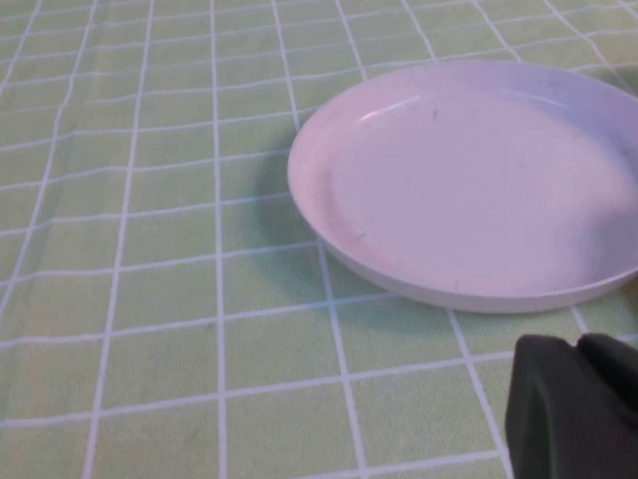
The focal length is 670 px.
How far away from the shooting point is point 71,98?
0.441 m

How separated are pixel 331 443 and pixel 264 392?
3.4 cm

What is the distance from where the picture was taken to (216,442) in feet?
0.798

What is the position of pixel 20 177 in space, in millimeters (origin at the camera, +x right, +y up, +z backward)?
(-167, 35, -378)

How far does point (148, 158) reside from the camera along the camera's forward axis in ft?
1.254

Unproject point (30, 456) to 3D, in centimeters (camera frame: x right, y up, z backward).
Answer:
(-10.4, -7.9, -24.5)

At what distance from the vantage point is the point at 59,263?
0.322m

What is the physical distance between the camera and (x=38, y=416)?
0.258m

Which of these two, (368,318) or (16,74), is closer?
(368,318)

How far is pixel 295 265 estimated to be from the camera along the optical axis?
30.8 cm

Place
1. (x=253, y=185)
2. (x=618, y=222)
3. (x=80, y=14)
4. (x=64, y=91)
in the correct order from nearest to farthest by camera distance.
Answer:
(x=618, y=222) → (x=253, y=185) → (x=64, y=91) → (x=80, y=14)

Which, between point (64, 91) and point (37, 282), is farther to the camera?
point (64, 91)

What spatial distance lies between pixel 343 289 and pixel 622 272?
4.44 inches

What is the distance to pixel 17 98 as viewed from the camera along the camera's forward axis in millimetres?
447

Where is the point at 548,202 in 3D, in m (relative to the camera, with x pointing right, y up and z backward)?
(0.108, 0.017, -0.322)

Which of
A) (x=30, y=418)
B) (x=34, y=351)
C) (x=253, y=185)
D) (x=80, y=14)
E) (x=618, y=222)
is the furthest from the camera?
(x=80, y=14)

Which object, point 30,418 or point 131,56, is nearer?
point 30,418

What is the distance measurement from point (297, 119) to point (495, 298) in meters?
0.189

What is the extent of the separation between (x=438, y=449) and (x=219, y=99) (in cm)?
27.1

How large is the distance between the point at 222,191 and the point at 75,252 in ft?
0.260

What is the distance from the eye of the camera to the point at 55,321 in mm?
294

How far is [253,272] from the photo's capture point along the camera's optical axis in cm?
30.8

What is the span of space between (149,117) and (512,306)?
25.6cm
